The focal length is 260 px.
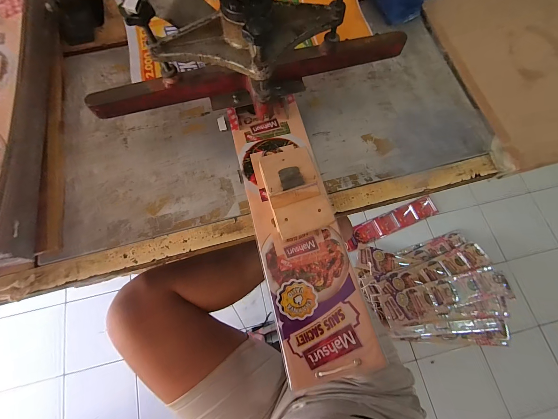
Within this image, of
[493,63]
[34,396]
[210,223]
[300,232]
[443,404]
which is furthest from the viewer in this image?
[34,396]

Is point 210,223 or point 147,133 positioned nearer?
point 210,223

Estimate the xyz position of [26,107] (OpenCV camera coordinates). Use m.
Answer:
(-0.404, -0.164, 0.408)

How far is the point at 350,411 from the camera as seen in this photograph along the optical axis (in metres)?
0.447

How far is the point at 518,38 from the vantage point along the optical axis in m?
0.497

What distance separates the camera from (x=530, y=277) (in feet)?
4.095

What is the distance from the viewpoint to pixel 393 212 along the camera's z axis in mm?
1340

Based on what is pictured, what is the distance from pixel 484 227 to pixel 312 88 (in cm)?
142.2

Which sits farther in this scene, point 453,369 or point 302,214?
point 453,369

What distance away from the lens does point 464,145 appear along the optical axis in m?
0.436

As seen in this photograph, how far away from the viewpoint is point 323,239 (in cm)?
38.5

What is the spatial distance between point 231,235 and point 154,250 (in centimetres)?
11.9

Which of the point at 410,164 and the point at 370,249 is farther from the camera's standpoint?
the point at 370,249

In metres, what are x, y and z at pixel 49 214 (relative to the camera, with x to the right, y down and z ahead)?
(-0.355, 0.008, 0.395)

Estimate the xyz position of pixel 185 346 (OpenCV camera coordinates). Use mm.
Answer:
(-184, 270, 506)

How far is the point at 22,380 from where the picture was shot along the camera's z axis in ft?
3.924

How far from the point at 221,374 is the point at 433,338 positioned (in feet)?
3.631

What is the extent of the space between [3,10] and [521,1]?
970 millimetres

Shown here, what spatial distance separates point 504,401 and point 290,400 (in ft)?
4.193

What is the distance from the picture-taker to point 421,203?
4.435 feet

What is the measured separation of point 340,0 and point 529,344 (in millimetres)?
1602

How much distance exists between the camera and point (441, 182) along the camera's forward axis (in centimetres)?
42.2

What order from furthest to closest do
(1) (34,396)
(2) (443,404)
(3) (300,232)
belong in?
(1) (34,396), (2) (443,404), (3) (300,232)
